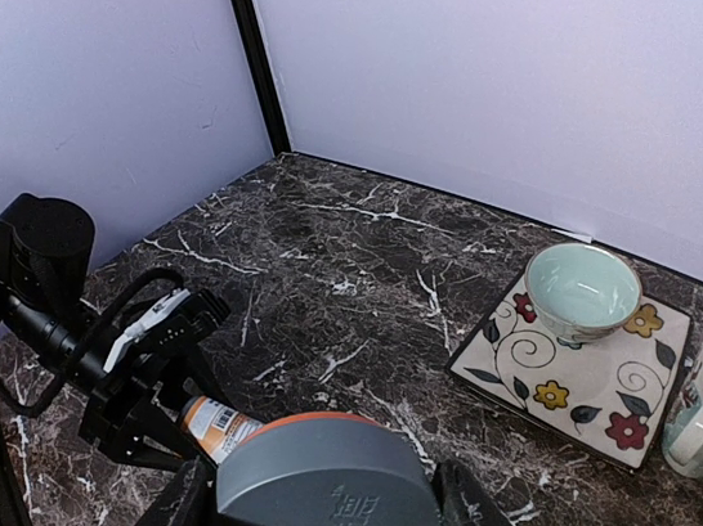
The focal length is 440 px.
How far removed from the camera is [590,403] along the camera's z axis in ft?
1.147

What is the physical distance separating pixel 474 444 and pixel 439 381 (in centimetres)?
7.7

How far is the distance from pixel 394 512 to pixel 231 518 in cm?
3.1

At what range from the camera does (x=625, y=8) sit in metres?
0.361

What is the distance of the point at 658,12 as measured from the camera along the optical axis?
337 mm

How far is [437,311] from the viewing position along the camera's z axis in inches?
19.09

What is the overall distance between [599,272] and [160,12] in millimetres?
784

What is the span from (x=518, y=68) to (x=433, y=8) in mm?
143

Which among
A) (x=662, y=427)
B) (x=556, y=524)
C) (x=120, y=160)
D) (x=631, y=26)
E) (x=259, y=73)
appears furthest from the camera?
(x=259, y=73)

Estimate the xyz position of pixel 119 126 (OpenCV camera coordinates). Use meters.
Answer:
(-0.404, -0.240, 0.672)

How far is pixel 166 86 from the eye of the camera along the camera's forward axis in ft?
2.342

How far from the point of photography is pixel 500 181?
0.622 m

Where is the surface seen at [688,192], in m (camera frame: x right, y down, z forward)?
(0.406, -0.083, 0.420)

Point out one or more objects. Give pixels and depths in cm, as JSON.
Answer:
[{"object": "flowered square plate", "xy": [592, 396], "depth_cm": 35.4}, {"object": "pale green bowl", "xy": [582, 290], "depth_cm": 41.3}]

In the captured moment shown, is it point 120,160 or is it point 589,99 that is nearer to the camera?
point 589,99

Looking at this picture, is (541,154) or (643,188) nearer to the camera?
(643,188)

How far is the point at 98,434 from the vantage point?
0.828 ft

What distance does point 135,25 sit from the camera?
623 mm
